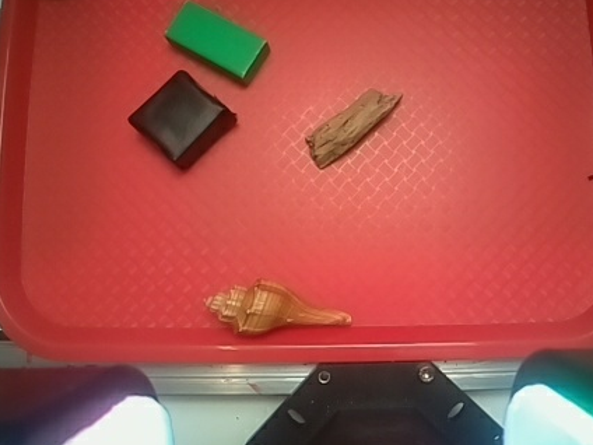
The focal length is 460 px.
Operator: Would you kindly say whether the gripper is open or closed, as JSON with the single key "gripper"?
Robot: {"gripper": "open"}
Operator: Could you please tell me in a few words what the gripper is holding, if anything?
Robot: Nothing
Operator: the depth at the seashell at (273,307)? Use cm. Just the number.
Robot: 27.6
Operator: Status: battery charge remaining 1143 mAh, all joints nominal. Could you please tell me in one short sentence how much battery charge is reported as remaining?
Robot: The remaining battery charge is 1143 mAh.
Operator: What's the camera's distance to point (495,249)? Use cm. Just the number.
Robot: 29.3
Operator: What depth would a depth sensor at the camera report for the wood chip at (353,129)? Use cm. Just the number.
Robot: 29.9
Operator: Say the depth of point (252,239). Use cm. Just the number.
Robot: 30.5
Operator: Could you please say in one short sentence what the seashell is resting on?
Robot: The seashell is resting on a red tray.
